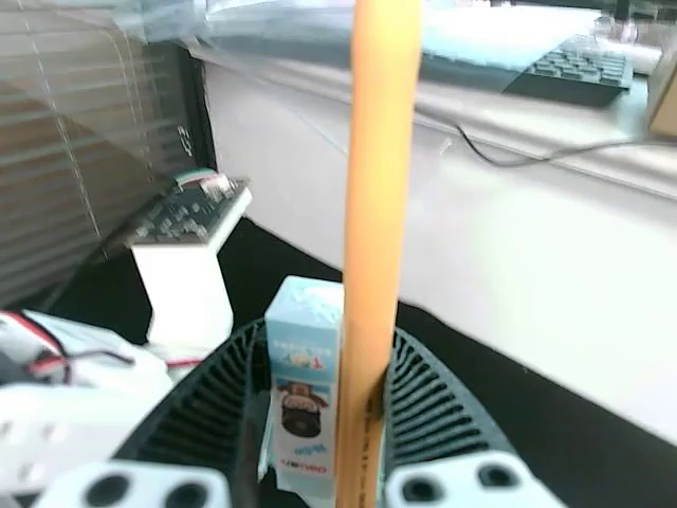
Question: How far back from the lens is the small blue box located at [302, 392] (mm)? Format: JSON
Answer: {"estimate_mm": 118}

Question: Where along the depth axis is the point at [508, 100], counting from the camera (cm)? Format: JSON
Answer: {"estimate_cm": 39.0}

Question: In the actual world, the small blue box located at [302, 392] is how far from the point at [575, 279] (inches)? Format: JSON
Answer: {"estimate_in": 15.2}

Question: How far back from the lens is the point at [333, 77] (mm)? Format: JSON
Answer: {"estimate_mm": 481}

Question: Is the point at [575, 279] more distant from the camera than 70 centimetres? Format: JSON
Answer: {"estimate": false}

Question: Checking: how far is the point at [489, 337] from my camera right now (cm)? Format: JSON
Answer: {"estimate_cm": 53.5}

